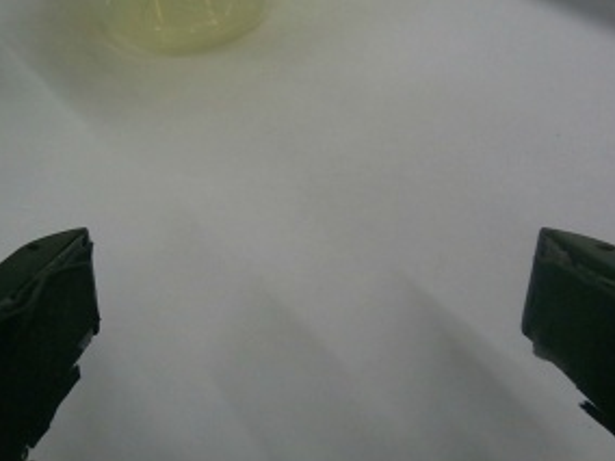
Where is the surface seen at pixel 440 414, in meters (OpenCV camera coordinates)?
(0.032, 0.045, 0.118)

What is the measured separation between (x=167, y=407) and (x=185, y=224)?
54 mm

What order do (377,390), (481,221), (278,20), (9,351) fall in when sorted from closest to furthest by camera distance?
(9,351) → (377,390) → (481,221) → (278,20)

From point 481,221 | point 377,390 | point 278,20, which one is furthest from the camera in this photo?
point 278,20

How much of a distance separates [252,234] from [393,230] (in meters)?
0.042

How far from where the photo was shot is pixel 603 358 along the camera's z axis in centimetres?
7.8

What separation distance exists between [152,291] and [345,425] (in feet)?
0.212

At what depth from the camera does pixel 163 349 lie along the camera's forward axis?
12.7cm

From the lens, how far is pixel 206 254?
140 millimetres

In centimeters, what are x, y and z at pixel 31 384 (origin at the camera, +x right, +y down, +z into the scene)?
(-4.0, 2.2, 6.5)

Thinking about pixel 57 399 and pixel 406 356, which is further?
pixel 406 356

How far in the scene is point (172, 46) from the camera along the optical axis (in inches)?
7.20

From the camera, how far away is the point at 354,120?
0.162 metres

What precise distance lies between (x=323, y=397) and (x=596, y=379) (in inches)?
2.41

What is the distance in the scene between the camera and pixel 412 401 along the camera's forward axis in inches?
4.70

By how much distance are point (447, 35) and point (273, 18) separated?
6.8 centimetres

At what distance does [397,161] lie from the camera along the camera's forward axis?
0.153m

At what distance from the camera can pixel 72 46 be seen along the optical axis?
18.6 centimetres

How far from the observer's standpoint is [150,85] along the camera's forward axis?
17.3 centimetres

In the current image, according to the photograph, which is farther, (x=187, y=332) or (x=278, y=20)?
(x=278, y=20)

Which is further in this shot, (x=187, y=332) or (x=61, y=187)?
(x=61, y=187)

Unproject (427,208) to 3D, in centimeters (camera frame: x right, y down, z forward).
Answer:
(3.6, -0.7, 14.5)
